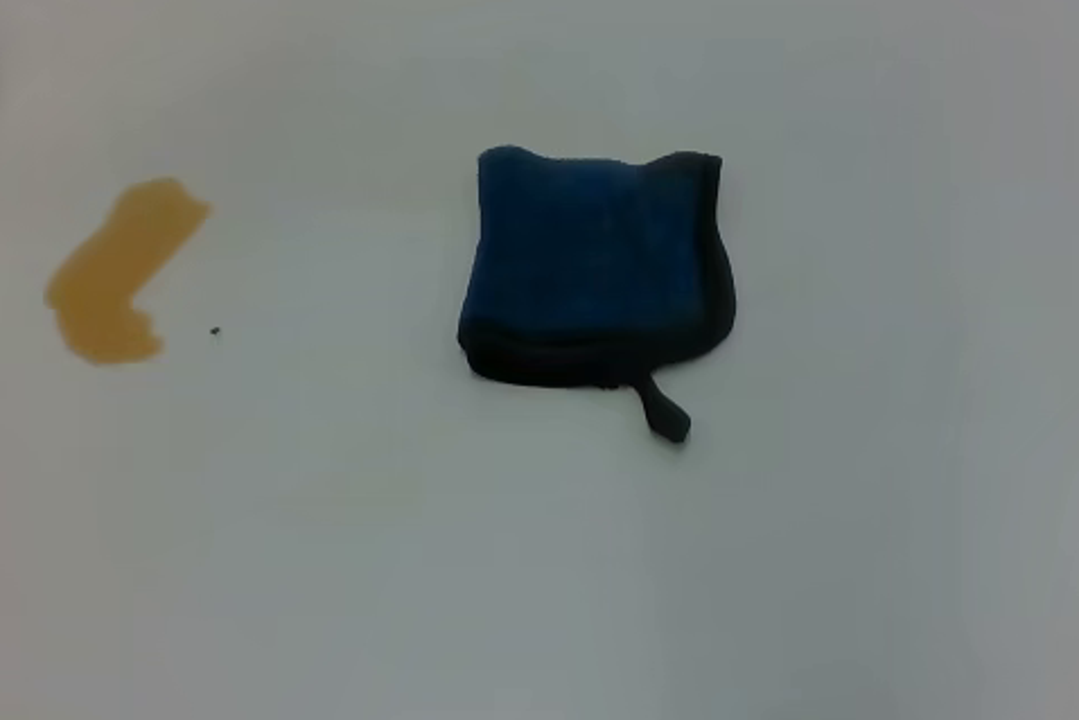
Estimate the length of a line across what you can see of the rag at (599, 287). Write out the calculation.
Actual span ≈ 11.3 cm
Opposite edges: (471, 271), (733, 304)
Apparent span = √((733 - 471)² + (304 - 271)²) = 264 px
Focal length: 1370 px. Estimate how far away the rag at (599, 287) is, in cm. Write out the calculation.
Distance from the camera = focal length · actual span / apparent span = 1370 · 11.3 / 264 = 58.6 cm
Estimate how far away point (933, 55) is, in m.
0.670
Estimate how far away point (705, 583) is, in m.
0.518
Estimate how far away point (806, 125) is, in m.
0.648
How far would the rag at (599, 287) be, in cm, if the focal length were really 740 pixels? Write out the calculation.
Distance from the camera = focal length · actual span / apparent span = 740 · 11.3 / 264 = 31.7 cm
